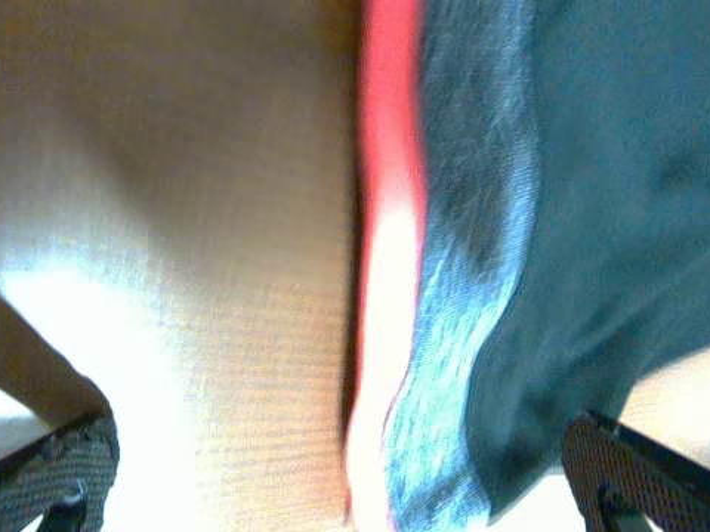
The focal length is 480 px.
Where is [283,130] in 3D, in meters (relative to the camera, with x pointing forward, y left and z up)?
(0.093, 0.014, 0.026)

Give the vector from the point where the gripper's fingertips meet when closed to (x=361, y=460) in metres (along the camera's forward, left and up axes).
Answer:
(0.054, -0.006, -0.027)

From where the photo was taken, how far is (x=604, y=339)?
0.22 m

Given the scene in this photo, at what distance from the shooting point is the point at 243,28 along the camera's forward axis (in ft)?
0.27

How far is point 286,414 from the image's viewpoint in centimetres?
12.4

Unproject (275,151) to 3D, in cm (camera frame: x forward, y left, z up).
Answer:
(9.4, 1.6, 2.2)

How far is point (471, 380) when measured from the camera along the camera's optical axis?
0.17 metres

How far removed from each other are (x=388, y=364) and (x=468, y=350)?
0.110 ft

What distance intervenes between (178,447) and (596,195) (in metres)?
0.16

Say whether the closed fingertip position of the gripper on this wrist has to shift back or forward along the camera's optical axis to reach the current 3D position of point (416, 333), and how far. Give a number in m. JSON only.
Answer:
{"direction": "forward", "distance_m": 0.045}

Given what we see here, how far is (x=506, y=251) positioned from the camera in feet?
0.48

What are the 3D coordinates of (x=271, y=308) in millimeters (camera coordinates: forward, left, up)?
(108, 19, -9)

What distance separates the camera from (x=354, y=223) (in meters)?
0.11

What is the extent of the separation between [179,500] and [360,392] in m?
0.05

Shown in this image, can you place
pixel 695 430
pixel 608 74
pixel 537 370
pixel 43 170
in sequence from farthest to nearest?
pixel 695 430 > pixel 537 370 > pixel 608 74 > pixel 43 170

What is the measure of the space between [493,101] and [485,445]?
132 mm

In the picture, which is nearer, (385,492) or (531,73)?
(531,73)

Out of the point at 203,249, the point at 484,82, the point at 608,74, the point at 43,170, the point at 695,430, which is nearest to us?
the point at 43,170

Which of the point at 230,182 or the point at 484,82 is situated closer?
the point at 230,182

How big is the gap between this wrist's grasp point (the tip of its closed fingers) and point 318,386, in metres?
0.03

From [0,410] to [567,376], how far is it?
0.21 meters

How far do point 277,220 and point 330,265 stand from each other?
0.75 inches

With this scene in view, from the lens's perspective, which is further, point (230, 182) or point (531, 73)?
point (531, 73)

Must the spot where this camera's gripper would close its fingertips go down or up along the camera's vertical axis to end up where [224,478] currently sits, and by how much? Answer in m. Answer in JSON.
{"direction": "down", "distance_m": 0.020}

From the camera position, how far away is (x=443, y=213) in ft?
0.42

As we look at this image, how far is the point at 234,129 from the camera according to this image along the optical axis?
87 millimetres

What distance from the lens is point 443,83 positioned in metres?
0.11
